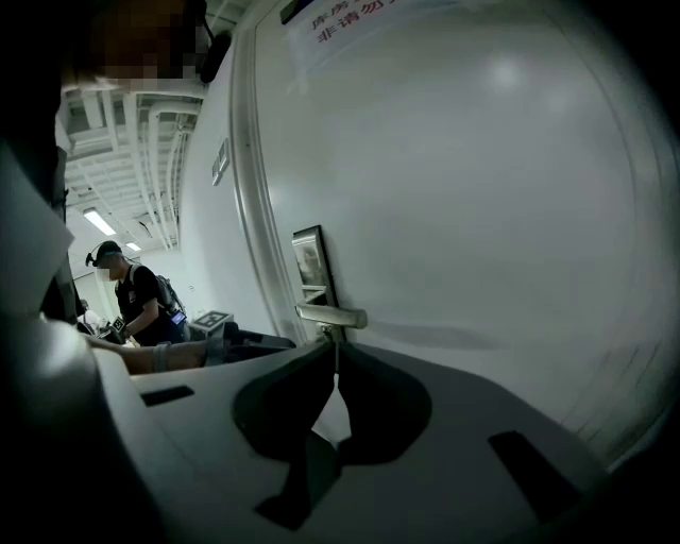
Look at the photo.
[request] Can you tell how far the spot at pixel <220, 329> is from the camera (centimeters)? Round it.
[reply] 22 centimeters
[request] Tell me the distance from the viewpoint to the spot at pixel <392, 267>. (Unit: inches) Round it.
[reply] 8 inches
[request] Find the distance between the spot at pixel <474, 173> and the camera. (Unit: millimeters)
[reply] 117 millimeters
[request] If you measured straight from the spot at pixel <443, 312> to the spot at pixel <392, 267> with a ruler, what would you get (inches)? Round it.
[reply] 3 inches
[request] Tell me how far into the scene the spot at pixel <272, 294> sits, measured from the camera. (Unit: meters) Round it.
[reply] 0.38 meters
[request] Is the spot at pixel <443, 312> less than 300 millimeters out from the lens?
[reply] yes
